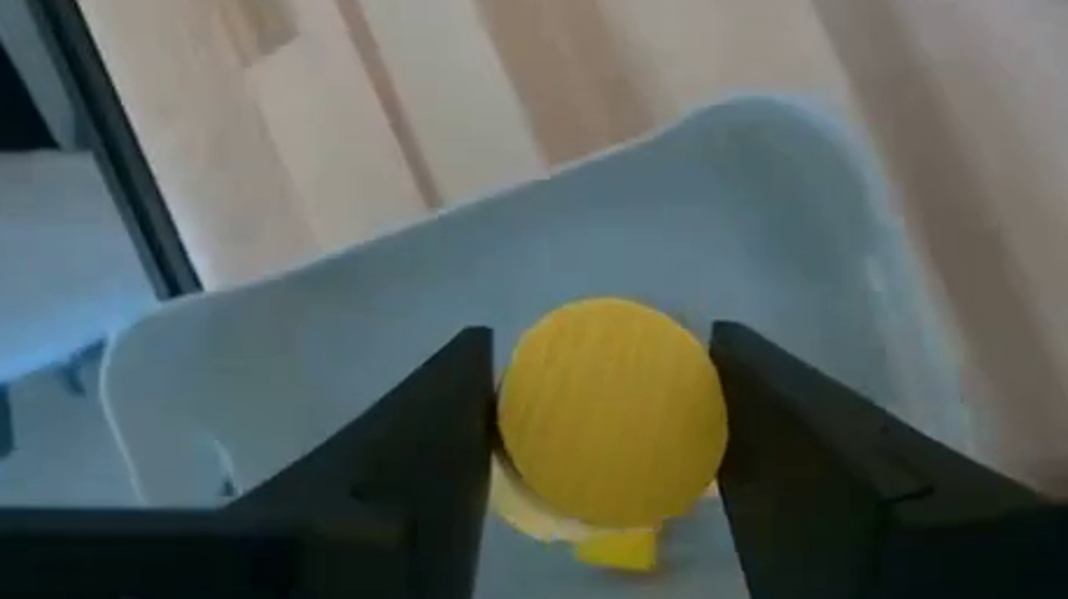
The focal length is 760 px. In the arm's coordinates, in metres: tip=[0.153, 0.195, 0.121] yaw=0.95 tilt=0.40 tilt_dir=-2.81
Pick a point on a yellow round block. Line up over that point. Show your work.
Yellow round block: at (612, 406)
Spot straight below the gripper: (596, 362)
Error right in the image ≈ 0.006 m
Error up in the image ≈ 0.000 m
Image right, in the arm's axes = (cos(yaw), sin(yaw)) = (cos(0.95), sin(0.95)) = (0.582, 0.813)
Image up, in the arm's axes = (-sin(yaw), cos(yaw)) = (-0.813, 0.582)
Move = error right * image right + error up * image up = 0.006 * (0.582, 0.813) + 0.000 * (-0.813, 0.582) = (0.003, 0.005) m
Goal = tip + move = (0.153, 0.195) + (0.003, 0.005) = (0.156, 0.200) m
Distance to move = sqrt(0.003^2 + 0.005^2) = 0.006 m
Lined up before moving (within 0.02 m)? 0.006 < 0.02, so yes
